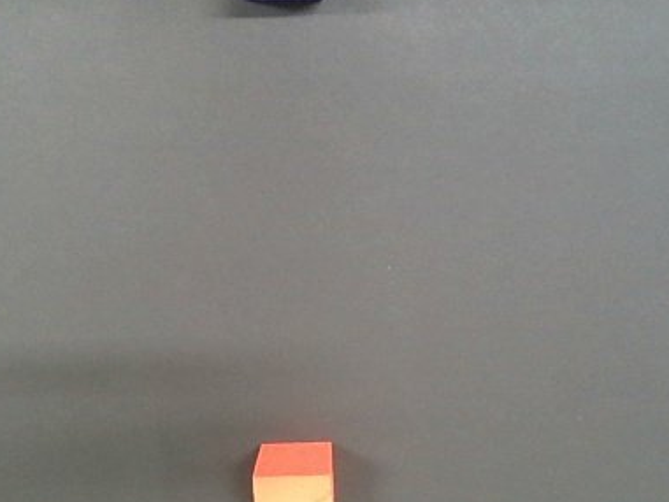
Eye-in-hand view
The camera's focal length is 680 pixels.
Q1. How far off is the surface at x=424, y=337 from whoever took this picture?
A) 22 inches B) 38 inches
A1. A

Q2. Checking: how far is the surface at x=229, y=329 from my camera right now?
A) 22 inches B) 44 inches C) 11 inches D) 90 inches
A2. A

Q3. In this picture, how far from the camera is the surface at x=322, y=364?
A) 22 inches B) 206 inches C) 98 inches D) 46 inches
A3. A

Q4. the camera and the surface at x=636, y=413 less than 40 inches apart?
A) No B) Yes
A4. B

Q5. At what distance from the camera does the surface at x=640, y=437 appear?
A) 6 inches B) 22 inches C) 12 inches D) 3 inches
A5. B

Q6. What depth does the camera see the surface at x=360, y=371 at?
A) 56 inches B) 22 inches C) 14 inches D) 35 inches
A6. B

